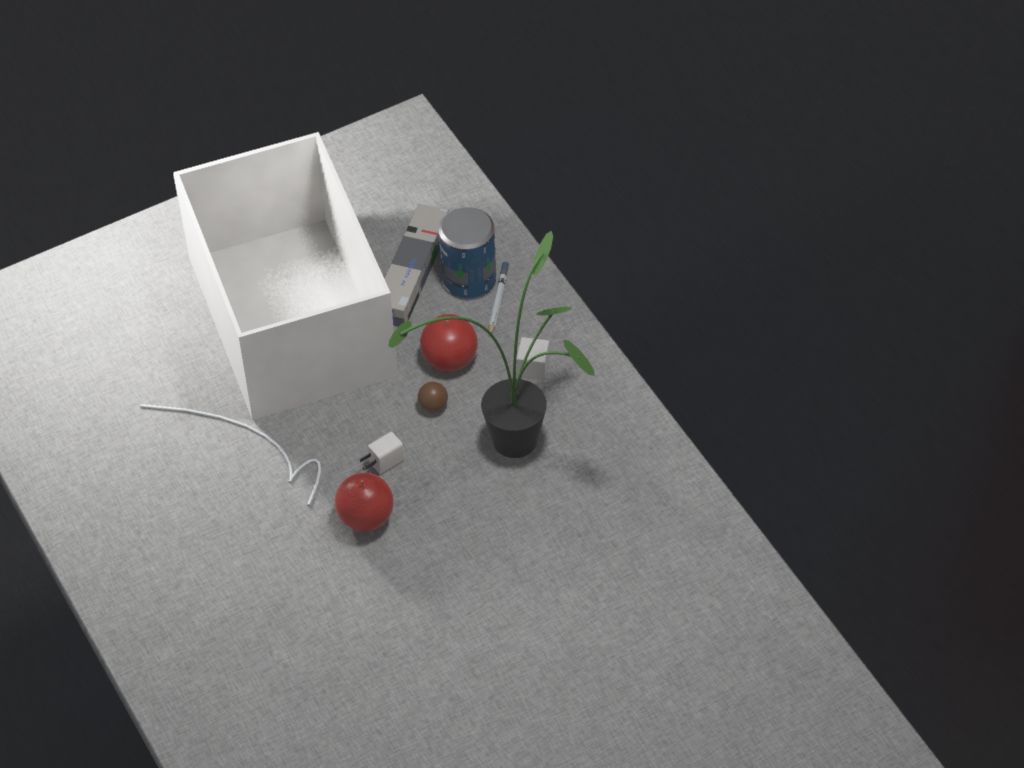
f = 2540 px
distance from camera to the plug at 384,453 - 3.23 m
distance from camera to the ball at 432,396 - 3.28 m
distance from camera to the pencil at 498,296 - 3.42 m
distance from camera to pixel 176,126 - 4.64 m
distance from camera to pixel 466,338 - 3.31 m
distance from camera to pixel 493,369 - 3.35 m
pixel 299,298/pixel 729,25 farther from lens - pixel 729,25
